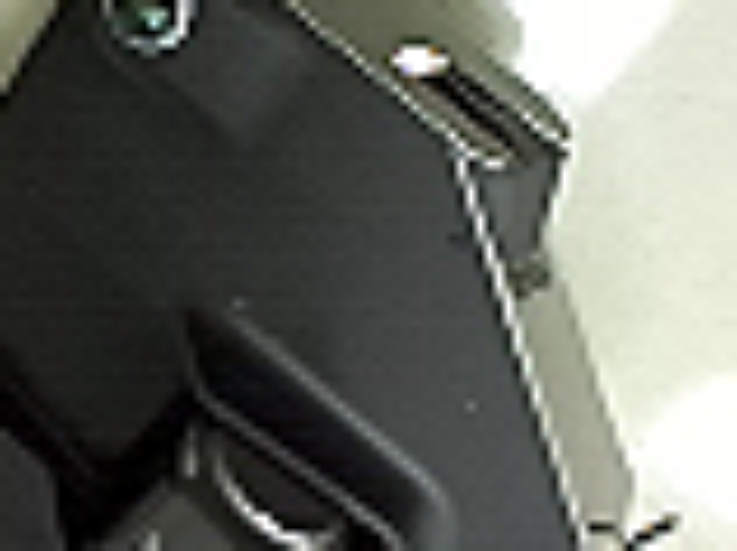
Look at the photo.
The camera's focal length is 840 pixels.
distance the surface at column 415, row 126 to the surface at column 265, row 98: 9.0 cm
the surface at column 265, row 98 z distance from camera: 49.2 cm
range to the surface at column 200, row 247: 54.7 cm
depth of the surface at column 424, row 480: 56.3 cm
